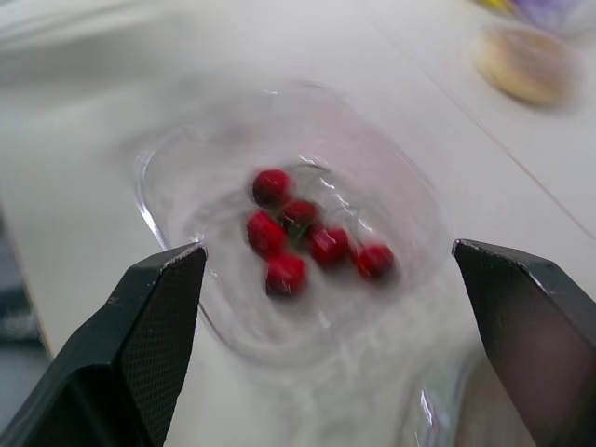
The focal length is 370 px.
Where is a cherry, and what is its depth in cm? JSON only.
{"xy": [286, 269], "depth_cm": 24.2}
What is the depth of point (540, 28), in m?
0.415
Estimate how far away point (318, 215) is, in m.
0.276
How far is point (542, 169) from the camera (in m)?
0.327
